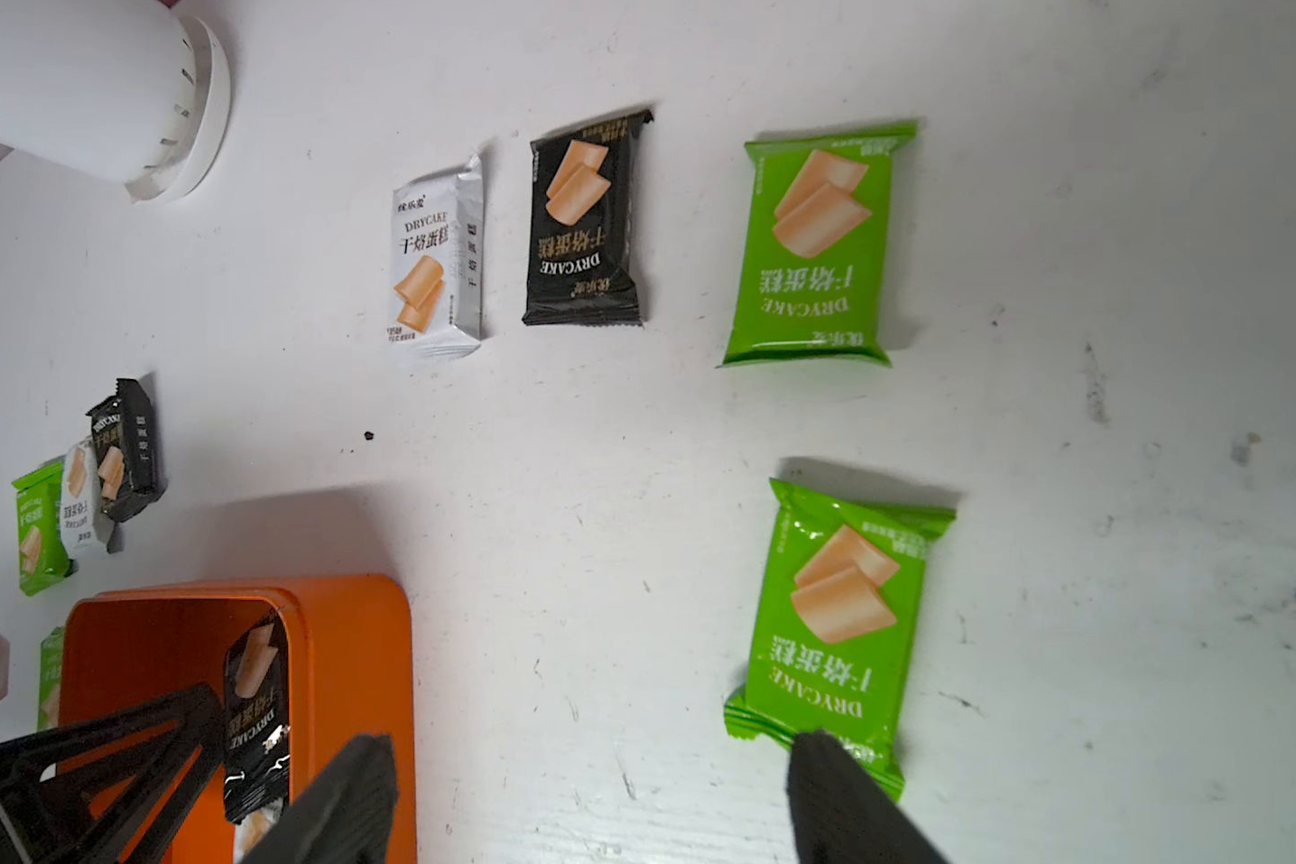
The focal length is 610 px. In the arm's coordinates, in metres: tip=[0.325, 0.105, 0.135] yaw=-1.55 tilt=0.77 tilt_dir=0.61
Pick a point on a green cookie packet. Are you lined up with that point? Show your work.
Green cookie packet: at (837, 621)
Going straight down, the gripper lands at: (755, 643)
Gap right in the image ≈ 0.024 m
Gap up in the image ≈ 0.007 m
Image right, in the arm's axes = (cos(yaw), sin(yaw)) = (cos(-1.55), sin(-1.55)) = (0.021, -1.000)
Image up, in the arm's axes = (-sin(yaw), cos(yaw)) = (1.000, 0.021)
Move = gap right × image right + gap up × image up = 0.024 × (0.021, -1.000) + 0.007 × (1.000, 0.021) = (0.008, -0.024) m
Target = tip + move = (0.325, 0.105) + (0.008, -0.024) = (0.333, 0.081) m
Length of the move = √(0.008² + (-0.024)²) = 0.025 m
Lined up (within 0.02 m)? 0.025 ≥ 0.02, so no
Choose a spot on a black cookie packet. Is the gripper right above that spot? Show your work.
Black cookie packet: at (257, 715)
Going straight down, the gripper lands at: (755, 643)
Gap right in the image ≈ -0.213 m
Gap up in the image ≈ -0.046 m
Image right, in the arm's axes = (cos(yaw), sin(yaw)) = (cos(-1.55), sin(-1.55)) = (0.021, -1.000)
Image up, in the arm's axes = (-sin(yaw), cos(yaw)) = (1.000, 0.021)
Move = gap right × image right + gap up × image up = -0.213 × (0.021, -1.000) + (-0.046) × (1.000, 0.021) = (-0.050, 0.212) m
Target = tip + move = (0.325, 0.105) + (-0.050, 0.212) = (0.275, 0.317) m
Length of the move = √((-0.050)² + 0.212²) = 0.218 m
Lined up (within 0.02 m)? 0.218 ≥ 0.02, so no
